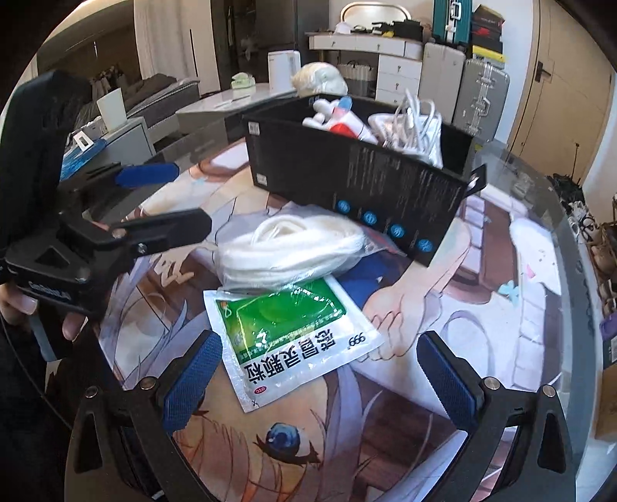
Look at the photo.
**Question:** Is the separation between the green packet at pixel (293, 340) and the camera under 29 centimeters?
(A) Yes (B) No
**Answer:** (A) Yes

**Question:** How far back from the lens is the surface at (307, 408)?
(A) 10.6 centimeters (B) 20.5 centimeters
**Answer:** (A) 10.6 centimeters

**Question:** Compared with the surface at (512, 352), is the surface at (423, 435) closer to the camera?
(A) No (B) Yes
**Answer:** (B) Yes

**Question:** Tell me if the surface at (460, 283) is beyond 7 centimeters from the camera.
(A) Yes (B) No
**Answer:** (A) Yes

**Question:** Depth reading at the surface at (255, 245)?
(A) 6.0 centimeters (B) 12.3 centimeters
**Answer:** (B) 12.3 centimeters

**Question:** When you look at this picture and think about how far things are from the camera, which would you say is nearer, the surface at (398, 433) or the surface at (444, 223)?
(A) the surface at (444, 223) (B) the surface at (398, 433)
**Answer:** (B) the surface at (398, 433)

